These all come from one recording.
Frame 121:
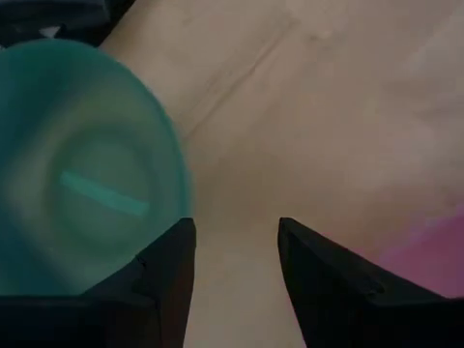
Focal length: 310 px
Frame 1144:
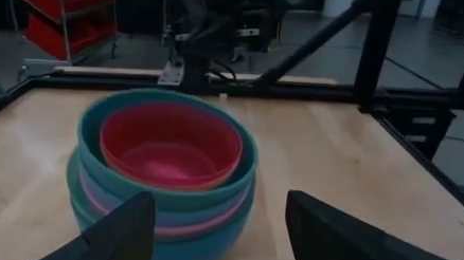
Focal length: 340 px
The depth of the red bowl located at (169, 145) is thirteen inches.
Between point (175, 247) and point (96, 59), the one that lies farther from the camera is point (96, 59).
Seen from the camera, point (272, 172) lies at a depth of nineteen inches.
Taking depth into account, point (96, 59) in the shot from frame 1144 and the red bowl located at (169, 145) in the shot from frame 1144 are one hundred twenty-four inches apart.
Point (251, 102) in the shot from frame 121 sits eight inches from the camera.
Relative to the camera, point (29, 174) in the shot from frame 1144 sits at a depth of seventeen inches.
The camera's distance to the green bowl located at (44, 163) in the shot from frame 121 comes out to eight inches.
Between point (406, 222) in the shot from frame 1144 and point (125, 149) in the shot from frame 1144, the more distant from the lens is point (406, 222) in the shot from frame 1144.
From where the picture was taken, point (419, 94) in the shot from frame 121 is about seven inches away.
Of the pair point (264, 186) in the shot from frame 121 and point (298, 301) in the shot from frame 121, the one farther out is point (264, 186) in the shot from frame 121.
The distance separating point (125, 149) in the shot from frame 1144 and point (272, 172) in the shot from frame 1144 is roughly nine inches.
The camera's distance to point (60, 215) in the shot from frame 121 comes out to eight inches.
